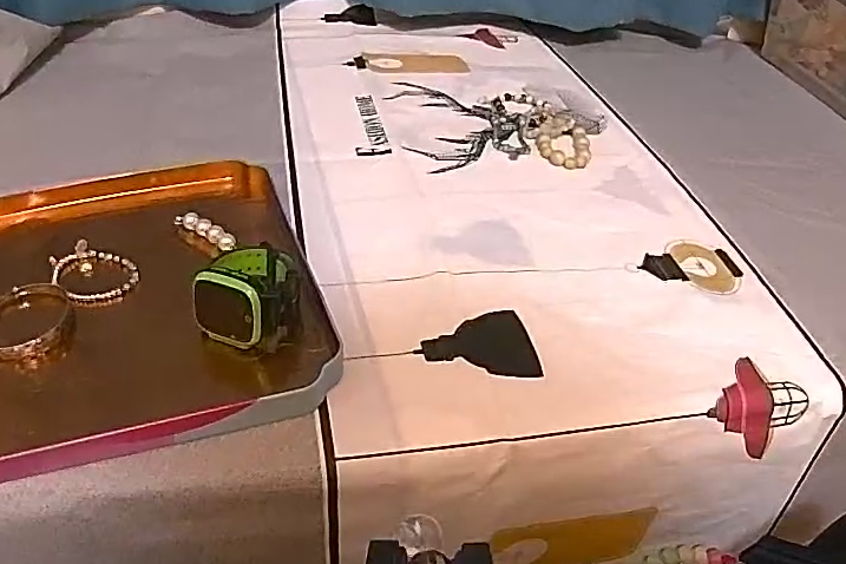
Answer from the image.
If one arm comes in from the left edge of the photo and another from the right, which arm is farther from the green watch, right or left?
right
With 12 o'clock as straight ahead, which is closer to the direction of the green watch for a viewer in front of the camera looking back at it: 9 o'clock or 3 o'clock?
3 o'clock
